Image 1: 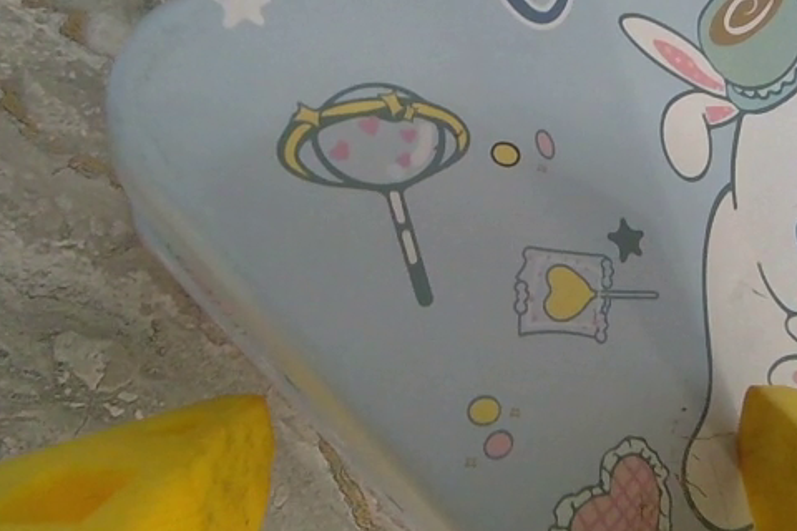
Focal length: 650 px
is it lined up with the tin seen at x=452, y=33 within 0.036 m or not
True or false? False.
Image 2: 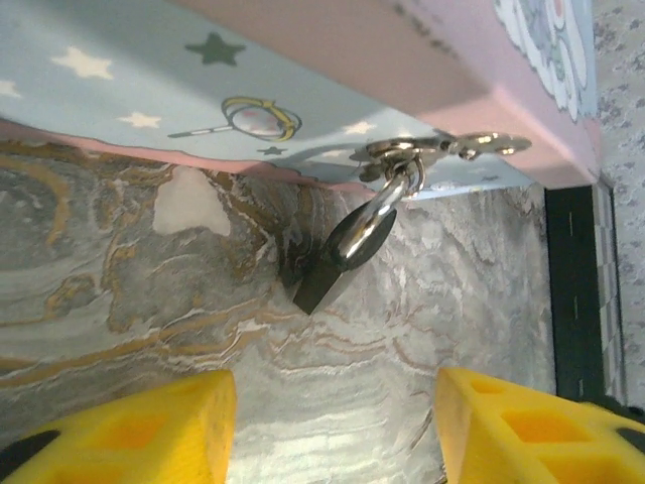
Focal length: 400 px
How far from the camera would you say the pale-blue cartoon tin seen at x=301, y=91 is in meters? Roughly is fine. 0.06
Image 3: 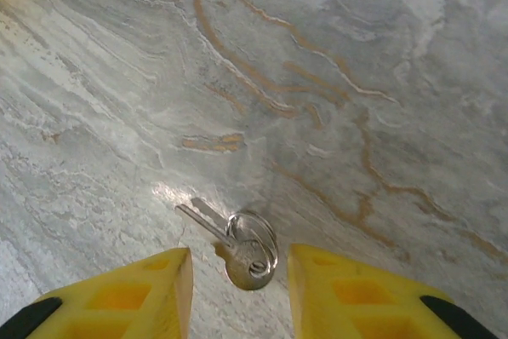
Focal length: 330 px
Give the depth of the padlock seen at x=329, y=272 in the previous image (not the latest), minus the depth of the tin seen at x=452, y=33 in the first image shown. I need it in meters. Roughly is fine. 0.03
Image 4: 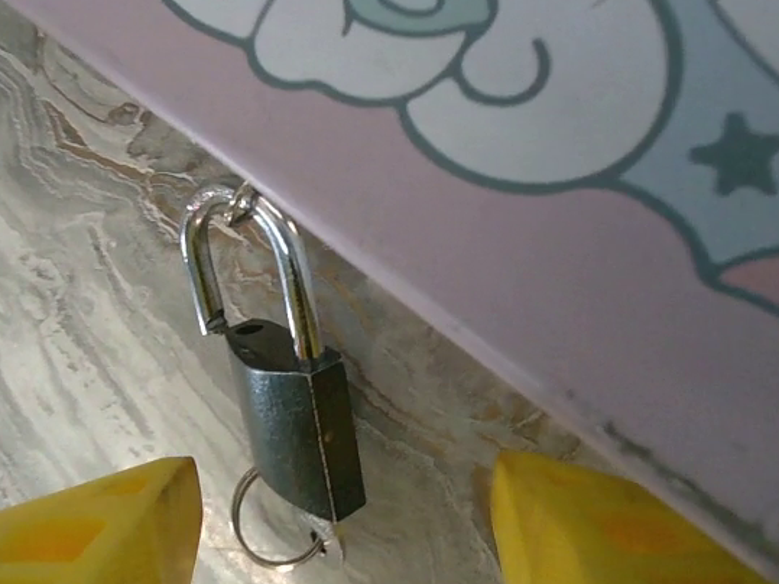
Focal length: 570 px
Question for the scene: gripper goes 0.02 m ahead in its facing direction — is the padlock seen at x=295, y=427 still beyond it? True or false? False.
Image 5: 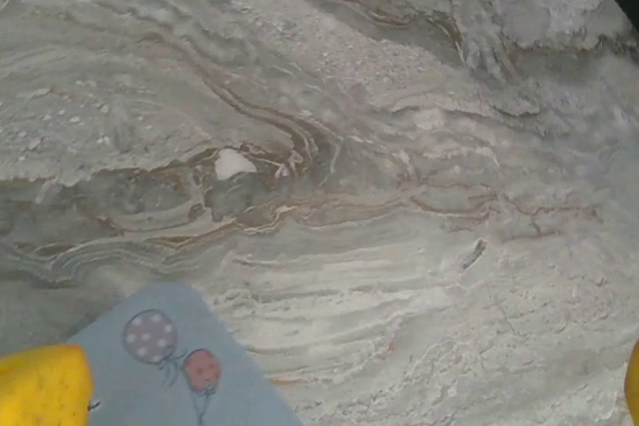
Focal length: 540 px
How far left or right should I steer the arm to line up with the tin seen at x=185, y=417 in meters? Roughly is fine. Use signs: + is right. -0.05
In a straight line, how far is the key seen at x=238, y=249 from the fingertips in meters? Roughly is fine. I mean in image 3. 0.02
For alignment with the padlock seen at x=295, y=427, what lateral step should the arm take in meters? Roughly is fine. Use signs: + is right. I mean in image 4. -0.01
